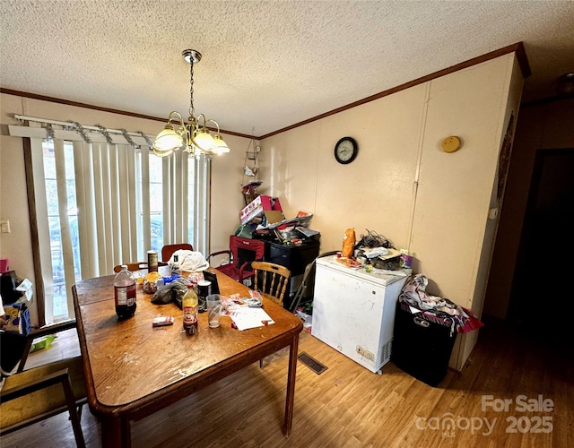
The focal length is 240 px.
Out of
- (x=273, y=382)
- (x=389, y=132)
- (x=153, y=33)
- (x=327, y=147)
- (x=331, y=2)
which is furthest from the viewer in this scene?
(x=327, y=147)

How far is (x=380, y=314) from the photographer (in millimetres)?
1895

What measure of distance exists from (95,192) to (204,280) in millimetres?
2024

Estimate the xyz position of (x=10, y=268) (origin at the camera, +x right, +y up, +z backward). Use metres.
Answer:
(-2.72, -0.44, -2.33)

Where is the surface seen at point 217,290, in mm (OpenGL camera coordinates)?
(-460, -443, -1567)

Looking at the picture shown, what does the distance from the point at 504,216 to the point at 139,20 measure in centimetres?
388

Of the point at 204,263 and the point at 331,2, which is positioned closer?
the point at 331,2

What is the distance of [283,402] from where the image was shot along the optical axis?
5.48 feet

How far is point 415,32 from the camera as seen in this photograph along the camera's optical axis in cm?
145

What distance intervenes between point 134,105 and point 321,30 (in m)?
2.22

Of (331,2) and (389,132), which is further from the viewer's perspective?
(389,132)

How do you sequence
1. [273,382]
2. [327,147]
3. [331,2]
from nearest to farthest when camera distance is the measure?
[331,2] < [273,382] < [327,147]

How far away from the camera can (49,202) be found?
245cm

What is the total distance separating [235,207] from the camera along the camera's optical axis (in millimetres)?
3848

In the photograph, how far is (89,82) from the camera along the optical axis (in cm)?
209

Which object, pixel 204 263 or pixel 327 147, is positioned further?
pixel 327 147

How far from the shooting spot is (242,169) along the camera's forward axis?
3.84 metres

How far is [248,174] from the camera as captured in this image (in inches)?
148

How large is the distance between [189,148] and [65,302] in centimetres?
242

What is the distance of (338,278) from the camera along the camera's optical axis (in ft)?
7.11

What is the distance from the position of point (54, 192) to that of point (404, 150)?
3.53 m

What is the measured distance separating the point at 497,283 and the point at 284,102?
10.8 ft

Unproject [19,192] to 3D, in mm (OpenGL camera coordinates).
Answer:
(-2596, 309, -2295)
